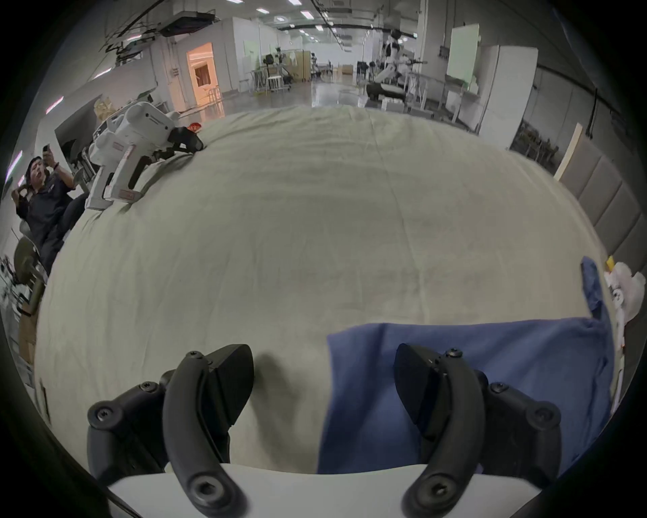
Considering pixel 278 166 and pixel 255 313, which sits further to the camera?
pixel 278 166

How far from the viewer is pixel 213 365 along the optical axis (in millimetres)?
67

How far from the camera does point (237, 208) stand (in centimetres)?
18.1

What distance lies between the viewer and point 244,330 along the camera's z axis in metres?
0.112

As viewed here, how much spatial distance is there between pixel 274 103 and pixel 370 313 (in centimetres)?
396.3

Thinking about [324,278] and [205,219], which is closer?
[324,278]

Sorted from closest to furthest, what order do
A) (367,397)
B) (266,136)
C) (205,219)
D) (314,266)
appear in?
(367,397) → (314,266) → (205,219) → (266,136)

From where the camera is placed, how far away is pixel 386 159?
240mm

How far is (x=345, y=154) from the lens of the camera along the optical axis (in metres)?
0.245

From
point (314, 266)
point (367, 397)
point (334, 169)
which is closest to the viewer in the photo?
point (367, 397)

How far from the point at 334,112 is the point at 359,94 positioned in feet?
12.874

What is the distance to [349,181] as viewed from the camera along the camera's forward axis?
0.666 feet

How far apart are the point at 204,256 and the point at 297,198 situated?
0.105 metres

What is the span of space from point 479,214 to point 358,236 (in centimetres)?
16.8

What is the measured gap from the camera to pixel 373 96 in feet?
7.963

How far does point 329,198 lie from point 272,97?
4623 mm

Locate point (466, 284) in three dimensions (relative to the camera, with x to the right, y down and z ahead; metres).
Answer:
(0.117, 0.021, 0.128)

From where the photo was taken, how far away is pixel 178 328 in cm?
11.0

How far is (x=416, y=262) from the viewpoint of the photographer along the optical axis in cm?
14.1

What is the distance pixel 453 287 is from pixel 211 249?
205 millimetres

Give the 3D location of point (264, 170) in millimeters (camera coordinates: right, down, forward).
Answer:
(-77, -115, 223)

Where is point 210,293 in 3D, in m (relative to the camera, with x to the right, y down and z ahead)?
(-0.086, 0.026, 0.127)

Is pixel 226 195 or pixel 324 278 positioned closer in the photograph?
pixel 324 278
